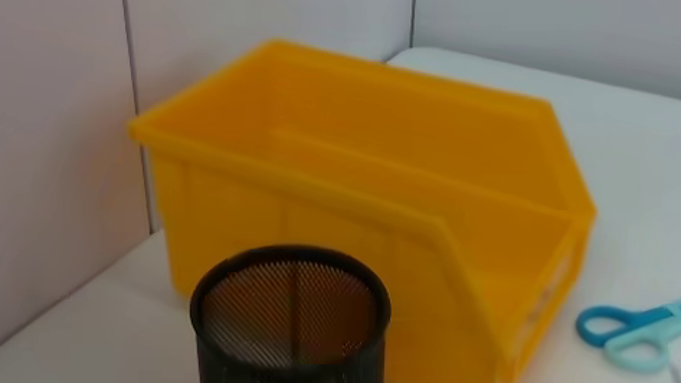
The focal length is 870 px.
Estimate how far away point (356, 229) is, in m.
0.405
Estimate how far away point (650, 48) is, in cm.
76.5
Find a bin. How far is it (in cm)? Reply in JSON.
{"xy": [438, 180], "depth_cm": 51.3}
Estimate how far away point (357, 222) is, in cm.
40.3
